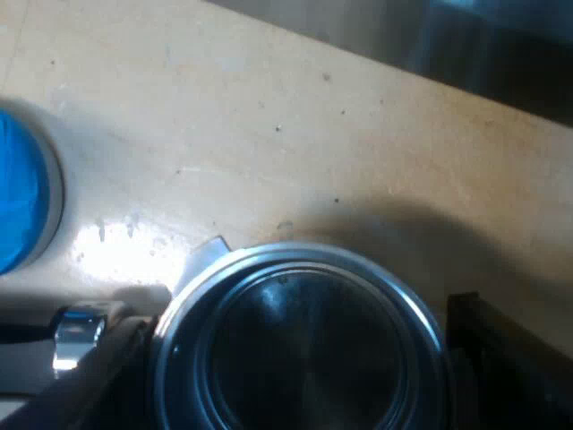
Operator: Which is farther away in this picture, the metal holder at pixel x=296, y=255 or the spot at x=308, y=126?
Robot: spot at x=308, y=126
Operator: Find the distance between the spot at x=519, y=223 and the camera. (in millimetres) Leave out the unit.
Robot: 133
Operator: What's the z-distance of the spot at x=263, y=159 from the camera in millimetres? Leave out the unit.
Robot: 143
